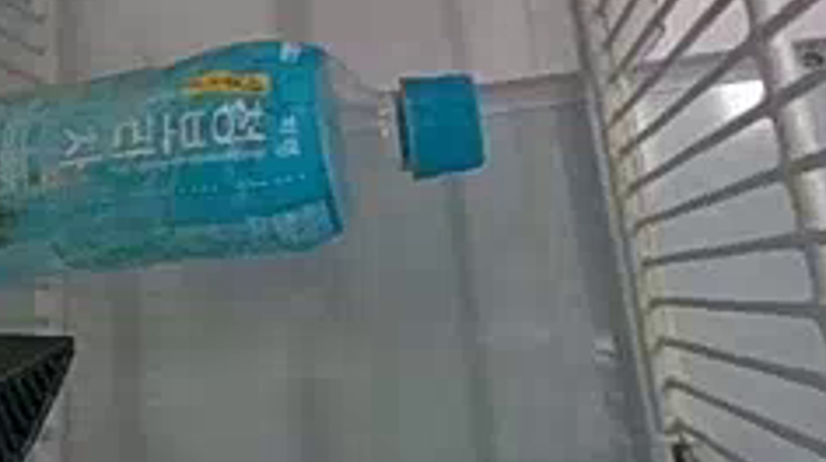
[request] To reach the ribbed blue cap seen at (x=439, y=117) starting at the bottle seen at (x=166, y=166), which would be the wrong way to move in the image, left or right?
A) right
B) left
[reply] B)
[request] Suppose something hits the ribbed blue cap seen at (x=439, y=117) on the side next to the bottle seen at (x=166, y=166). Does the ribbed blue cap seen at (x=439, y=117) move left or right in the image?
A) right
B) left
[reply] A)
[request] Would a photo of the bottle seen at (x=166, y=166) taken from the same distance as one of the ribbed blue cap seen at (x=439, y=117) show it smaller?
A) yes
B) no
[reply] B)
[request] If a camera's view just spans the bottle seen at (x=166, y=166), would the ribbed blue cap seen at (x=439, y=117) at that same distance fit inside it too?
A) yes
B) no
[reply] A)
